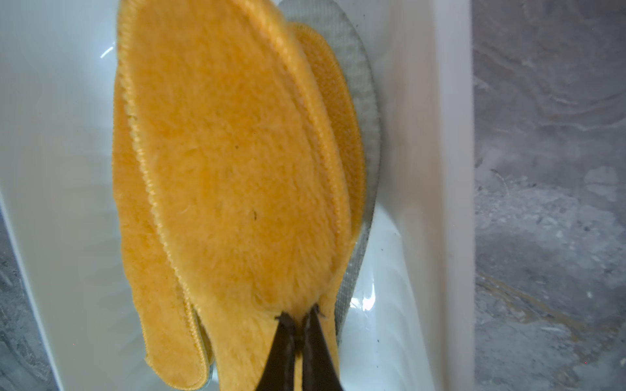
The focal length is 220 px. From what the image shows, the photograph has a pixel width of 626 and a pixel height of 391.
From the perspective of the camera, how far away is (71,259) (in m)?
0.160

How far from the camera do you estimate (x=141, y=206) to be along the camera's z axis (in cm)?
14.8

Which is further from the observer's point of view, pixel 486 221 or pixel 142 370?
pixel 142 370

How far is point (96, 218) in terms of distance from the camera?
0.173m

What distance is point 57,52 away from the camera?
144 mm

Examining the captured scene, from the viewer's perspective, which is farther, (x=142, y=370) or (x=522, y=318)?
(x=142, y=370)

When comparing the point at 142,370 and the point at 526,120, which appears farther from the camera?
the point at 142,370

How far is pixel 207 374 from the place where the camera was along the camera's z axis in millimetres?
171

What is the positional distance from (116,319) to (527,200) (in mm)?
293

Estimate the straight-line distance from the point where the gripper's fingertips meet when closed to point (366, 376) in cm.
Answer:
10.4

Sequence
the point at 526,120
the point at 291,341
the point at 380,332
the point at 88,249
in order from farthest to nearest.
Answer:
the point at 88,249 > the point at 380,332 > the point at 526,120 > the point at 291,341

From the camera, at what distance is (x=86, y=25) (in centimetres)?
14.4

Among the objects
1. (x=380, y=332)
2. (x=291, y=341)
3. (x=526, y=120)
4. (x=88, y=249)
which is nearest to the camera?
(x=291, y=341)

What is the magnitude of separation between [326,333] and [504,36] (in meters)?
0.153

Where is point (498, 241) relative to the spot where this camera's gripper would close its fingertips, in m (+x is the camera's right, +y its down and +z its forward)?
(0.108, -0.026, 0.024)

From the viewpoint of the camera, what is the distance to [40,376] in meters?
0.330

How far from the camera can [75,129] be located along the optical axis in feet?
0.524

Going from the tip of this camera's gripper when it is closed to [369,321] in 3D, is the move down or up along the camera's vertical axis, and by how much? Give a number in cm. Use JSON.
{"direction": "down", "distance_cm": 3.0}

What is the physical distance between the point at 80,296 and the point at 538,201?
30.0 cm

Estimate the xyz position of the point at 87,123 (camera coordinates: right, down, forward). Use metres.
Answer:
(-0.160, -0.049, 0.164)

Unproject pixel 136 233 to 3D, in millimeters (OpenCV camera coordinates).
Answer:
(-116, 27, 155)

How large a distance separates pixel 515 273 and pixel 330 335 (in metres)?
0.108

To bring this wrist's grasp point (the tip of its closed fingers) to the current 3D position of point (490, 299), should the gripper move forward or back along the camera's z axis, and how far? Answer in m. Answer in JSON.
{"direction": "forward", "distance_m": 0.030}

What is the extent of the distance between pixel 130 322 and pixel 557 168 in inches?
12.04

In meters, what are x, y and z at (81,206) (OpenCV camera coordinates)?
(-0.166, 0.009, 0.165)

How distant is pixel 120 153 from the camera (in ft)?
0.490
